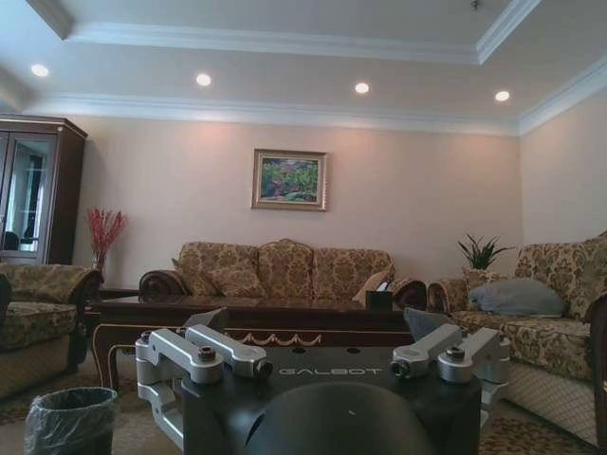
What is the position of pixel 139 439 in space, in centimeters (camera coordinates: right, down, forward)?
(-63.7, 83.8, 147.0)

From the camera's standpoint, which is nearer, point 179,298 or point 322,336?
point 322,336

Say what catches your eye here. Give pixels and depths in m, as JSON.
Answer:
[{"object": "table", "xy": [238, 318], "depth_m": 1.758}, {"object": "trash bin", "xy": [71, 419], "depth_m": 1.051}]

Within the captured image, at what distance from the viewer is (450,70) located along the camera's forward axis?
3318mm

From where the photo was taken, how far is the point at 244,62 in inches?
129.73

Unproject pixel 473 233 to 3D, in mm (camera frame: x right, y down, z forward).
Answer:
(1912, 39, 4049)

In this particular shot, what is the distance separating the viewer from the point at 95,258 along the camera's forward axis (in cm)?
364.3

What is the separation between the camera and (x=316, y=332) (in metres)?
1.774

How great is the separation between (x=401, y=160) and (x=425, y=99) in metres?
0.678

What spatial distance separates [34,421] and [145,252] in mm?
2943

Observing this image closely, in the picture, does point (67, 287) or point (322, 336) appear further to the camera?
point (67, 287)

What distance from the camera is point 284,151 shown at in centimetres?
404.4

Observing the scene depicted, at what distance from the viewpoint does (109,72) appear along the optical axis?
11.637ft

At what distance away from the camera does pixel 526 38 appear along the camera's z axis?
2859 mm

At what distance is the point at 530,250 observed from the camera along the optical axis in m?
2.717

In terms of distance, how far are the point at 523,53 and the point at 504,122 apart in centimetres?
132.9

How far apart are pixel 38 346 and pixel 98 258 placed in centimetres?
180.6

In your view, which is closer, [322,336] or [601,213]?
[322,336]
